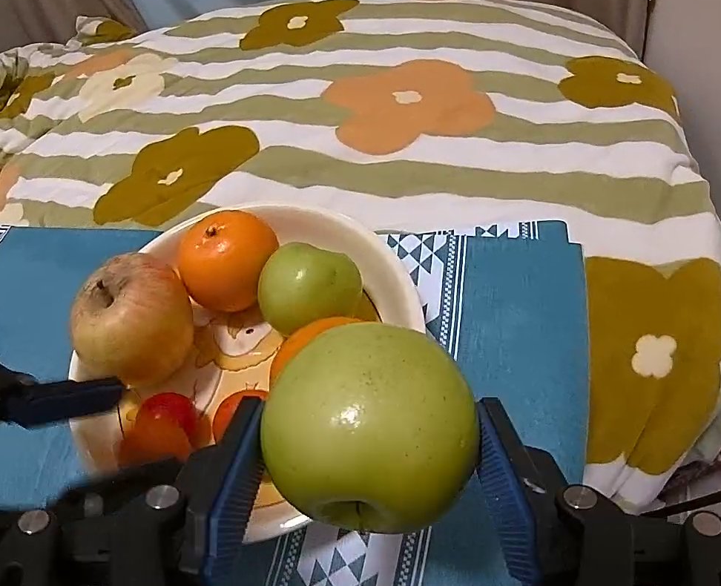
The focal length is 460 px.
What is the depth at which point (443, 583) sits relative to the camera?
172 mm

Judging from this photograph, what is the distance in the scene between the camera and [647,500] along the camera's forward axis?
39.6 cm

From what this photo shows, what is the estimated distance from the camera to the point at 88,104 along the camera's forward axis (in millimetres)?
898

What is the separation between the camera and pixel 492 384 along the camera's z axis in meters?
0.221

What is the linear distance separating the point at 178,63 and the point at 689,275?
1.107 metres

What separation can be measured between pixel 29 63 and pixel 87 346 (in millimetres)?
1526

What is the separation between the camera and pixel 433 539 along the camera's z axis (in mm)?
185

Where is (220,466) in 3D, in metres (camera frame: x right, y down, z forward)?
(-0.029, 0.036, 0.087)

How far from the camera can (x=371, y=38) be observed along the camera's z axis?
0.846 m

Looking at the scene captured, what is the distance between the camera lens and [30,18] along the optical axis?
117.5cm

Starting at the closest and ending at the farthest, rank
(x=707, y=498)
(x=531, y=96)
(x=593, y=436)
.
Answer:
(x=593, y=436)
(x=707, y=498)
(x=531, y=96)

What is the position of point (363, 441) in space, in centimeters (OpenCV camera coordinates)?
(0.1, 3.0, 8.9)

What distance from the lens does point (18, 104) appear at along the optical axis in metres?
0.934

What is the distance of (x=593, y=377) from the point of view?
40.4 cm

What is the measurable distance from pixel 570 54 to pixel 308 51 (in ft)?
1.791

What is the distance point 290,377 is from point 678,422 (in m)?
0.457

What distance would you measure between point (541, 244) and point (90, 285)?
0.872ft

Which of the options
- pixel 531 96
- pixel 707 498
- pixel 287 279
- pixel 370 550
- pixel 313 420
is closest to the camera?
pixel 313 420

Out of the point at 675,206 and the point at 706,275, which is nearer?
the point at 706,275

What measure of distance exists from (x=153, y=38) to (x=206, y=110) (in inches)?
21.25

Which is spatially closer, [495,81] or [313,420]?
[313,420]

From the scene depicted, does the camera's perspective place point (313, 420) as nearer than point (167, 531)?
No

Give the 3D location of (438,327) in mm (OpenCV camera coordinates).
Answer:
(43, 19, 247)
